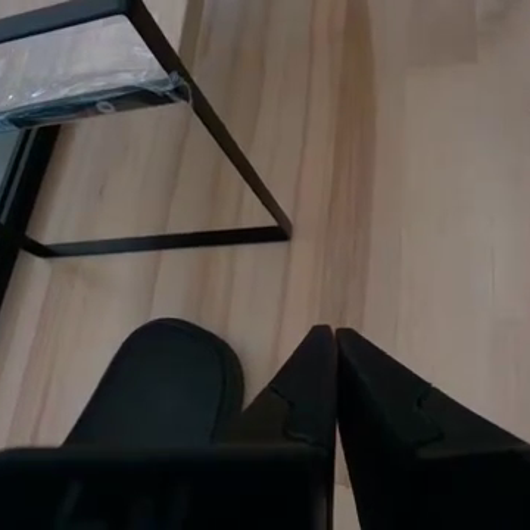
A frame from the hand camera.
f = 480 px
[request] How far do the fingertips need to slide left or right to match up with the black slide sandal @ (167,396) in mm?
[reply] left by 79
[request] How should the TCP move vertically in its camera image, up or down, to point straight at the black slide sandal @ (167,396)?
[reply] down
[request] What is the depth gap between the gripper fingertips and the black slide sandal @ (167,396), along the approach direction only in mm? Digits only.
[reply] 125
